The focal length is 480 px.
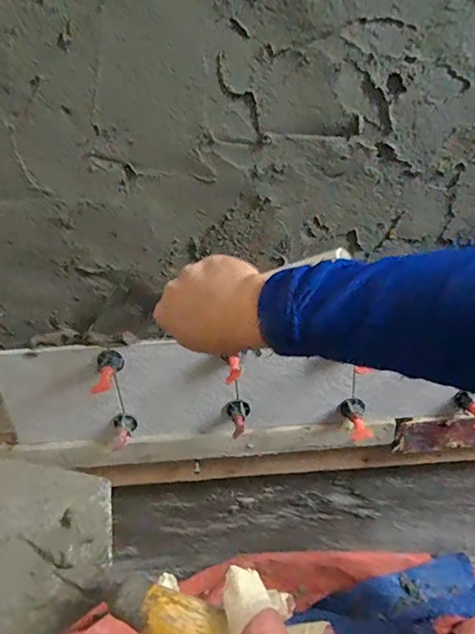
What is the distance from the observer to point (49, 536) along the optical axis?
29.1cm

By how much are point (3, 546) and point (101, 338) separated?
0.33 m

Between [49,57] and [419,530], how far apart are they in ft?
2.86

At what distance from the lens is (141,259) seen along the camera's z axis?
54.2 centimetres

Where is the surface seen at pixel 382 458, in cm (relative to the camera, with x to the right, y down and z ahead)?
(21.1, 20.6, 70.2)

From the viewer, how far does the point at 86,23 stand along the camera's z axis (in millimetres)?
432

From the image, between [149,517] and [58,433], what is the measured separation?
248 millimetres

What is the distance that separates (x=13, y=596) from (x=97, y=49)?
0.43m

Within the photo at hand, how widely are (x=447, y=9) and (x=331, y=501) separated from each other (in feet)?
2.22

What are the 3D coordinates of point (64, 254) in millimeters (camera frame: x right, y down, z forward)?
(-193, -70, 540)

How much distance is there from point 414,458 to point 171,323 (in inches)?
18.07

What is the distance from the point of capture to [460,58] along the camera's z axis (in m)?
0.45

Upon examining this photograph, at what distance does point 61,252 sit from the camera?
53.9 centimetres

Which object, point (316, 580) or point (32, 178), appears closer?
point (32, 178)

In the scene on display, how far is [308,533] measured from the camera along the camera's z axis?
83.3 centimetres

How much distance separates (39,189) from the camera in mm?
502

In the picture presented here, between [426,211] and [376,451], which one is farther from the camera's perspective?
[376,451]

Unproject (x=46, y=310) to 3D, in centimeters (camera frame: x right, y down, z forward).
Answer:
(-22.7, -0.8, 57.7)

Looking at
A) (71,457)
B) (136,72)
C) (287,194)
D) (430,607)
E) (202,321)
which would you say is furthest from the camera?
(430,607)

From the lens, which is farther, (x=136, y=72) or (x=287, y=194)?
(x=287, y=194)

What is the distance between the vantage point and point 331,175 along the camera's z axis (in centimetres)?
50.7

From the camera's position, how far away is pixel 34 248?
53.5 cm

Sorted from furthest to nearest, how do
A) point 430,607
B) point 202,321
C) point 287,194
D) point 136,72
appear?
point 430,607, point 287,194, point 136,72, point 202,321
